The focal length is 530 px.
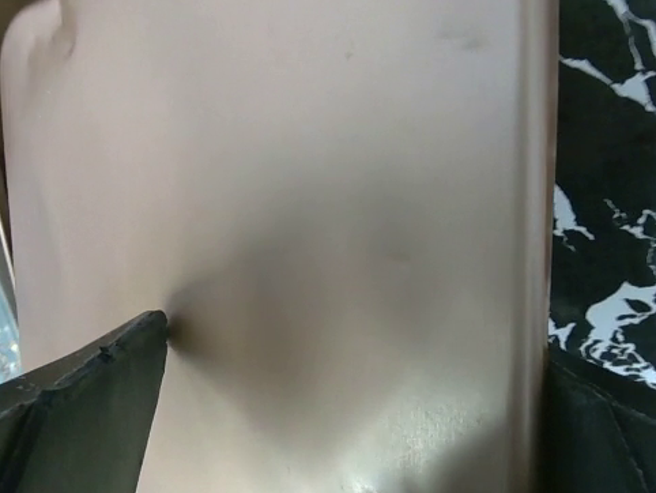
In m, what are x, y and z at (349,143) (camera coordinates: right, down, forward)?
(0.004, -0.021, 0.110)

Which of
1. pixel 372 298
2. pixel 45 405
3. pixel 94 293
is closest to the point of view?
pixel 45 405

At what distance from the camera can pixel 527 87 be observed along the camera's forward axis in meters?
0.092

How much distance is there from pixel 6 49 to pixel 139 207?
0.273ft

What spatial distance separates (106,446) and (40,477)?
2.4 centimetres

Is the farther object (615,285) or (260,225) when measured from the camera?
(615,285)

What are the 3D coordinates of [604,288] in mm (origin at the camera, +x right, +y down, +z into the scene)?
(93, 14, 177)

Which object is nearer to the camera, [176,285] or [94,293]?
[176,285]

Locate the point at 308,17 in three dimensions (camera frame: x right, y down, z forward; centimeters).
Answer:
(-0.4, -4.8, 11.3)

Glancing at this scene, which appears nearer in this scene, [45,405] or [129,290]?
[45,405]

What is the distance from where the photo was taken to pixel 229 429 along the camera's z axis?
13.7cm

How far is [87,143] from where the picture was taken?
0.519 feet

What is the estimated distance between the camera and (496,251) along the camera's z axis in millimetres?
96

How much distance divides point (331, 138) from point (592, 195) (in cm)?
10.4

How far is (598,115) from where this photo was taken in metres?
0.166

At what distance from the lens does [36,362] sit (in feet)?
0.624

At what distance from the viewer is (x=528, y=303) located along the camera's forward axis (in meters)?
0.095

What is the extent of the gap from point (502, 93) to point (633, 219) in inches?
4.06

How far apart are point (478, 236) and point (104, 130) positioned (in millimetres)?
112

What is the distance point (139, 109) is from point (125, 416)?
79mm

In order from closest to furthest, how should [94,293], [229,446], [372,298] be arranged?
[372,298] < [229,446] < [94,293]

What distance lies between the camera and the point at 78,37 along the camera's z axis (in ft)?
0.513

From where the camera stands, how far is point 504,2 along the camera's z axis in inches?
3.64
